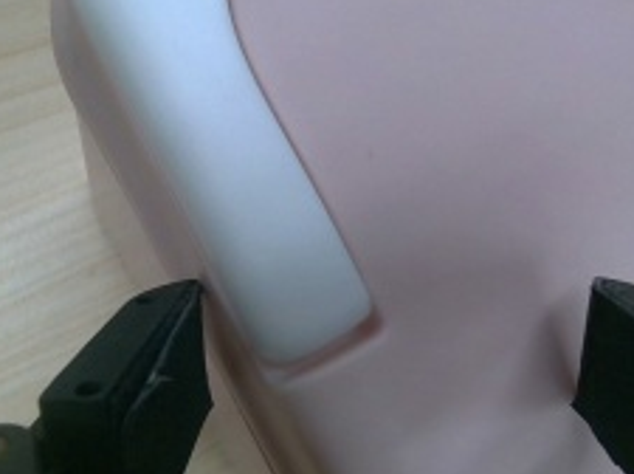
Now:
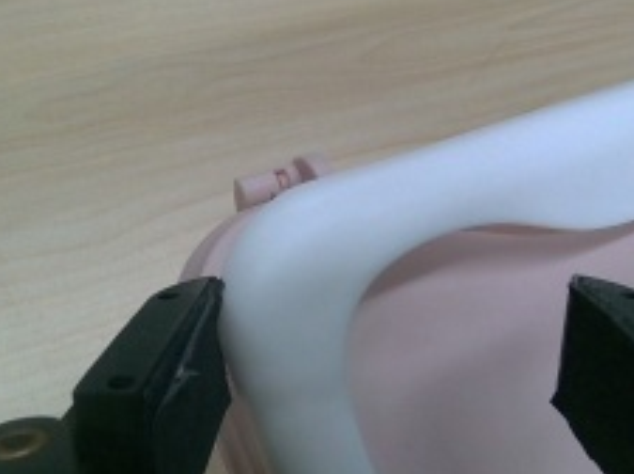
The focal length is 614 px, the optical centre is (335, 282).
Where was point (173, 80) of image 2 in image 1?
out of view
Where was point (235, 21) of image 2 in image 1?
out of view
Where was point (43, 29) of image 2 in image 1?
out of view
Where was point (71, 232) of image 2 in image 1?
out of view
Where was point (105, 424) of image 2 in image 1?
on the gripper
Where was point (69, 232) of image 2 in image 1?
out of view
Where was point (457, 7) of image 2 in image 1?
out of view
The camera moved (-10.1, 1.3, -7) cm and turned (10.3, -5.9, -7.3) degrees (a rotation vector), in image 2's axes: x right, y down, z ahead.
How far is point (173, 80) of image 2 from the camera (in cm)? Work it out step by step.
Match in image 1: out of view, so can't triangulate
Depth by eye: about 29.0 cm
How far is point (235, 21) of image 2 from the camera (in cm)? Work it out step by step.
Match in image 1: out of view, so can't triangulate
Depth by eye: about 30.5 cm
